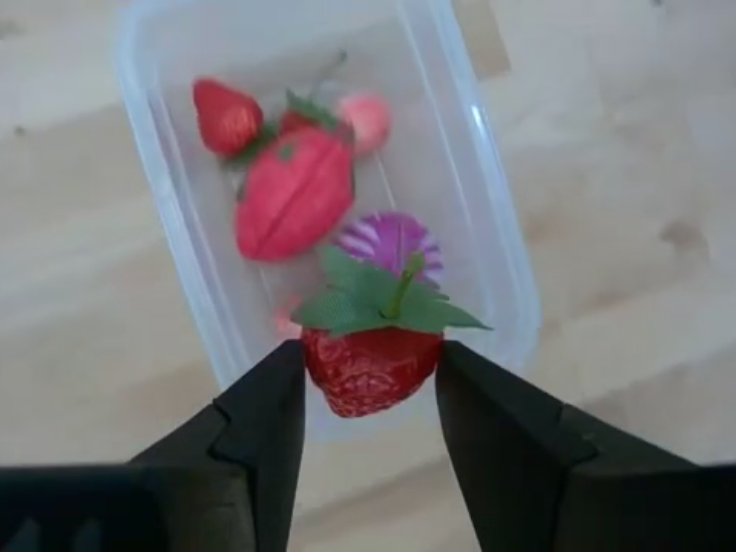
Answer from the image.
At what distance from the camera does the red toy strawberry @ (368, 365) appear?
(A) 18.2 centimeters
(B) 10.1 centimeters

B

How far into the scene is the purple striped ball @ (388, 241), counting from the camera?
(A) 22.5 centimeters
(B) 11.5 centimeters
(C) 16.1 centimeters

A

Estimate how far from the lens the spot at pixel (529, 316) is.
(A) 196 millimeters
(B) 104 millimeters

A

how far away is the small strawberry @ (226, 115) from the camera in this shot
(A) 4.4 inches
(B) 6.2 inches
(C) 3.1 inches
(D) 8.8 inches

D

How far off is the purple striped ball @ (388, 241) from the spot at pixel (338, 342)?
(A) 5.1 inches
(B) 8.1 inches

A

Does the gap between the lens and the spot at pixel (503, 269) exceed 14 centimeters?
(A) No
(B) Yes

B

